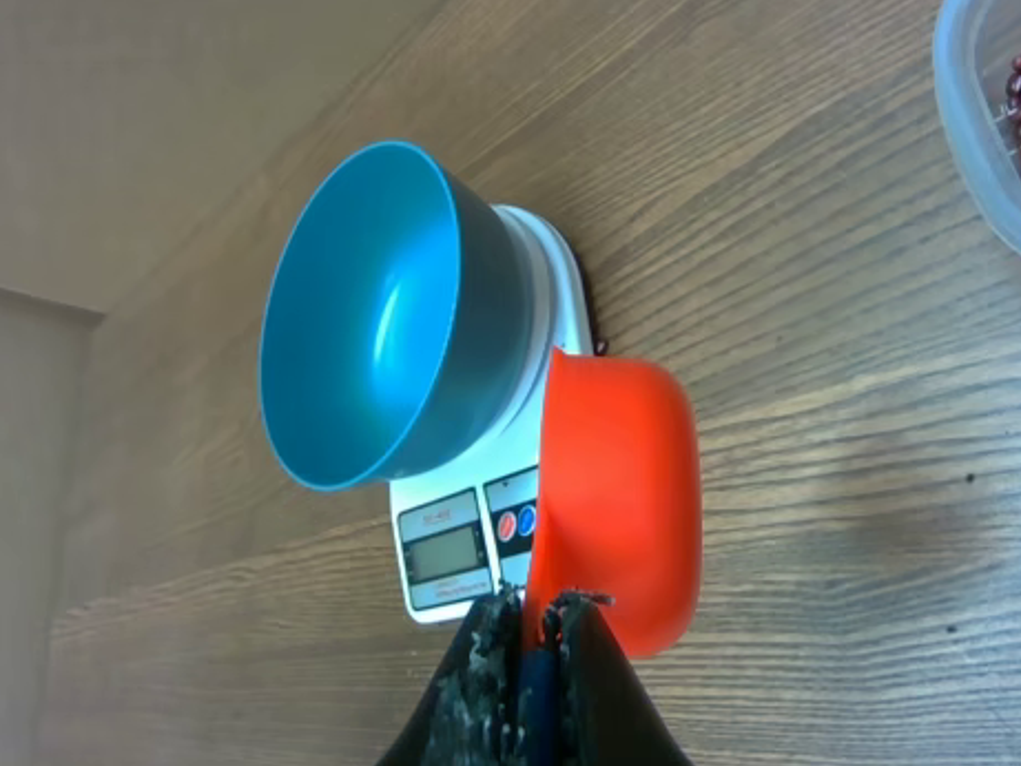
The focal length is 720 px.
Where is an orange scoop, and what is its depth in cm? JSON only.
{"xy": [619, 472], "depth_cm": 12.2}
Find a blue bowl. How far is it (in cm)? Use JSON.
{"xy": [397, 322], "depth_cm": 41.4}
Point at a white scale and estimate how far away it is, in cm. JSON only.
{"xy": [466, 505], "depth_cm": 38.1}
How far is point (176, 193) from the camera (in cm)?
72.8
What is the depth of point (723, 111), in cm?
34.6
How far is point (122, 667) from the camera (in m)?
0.695
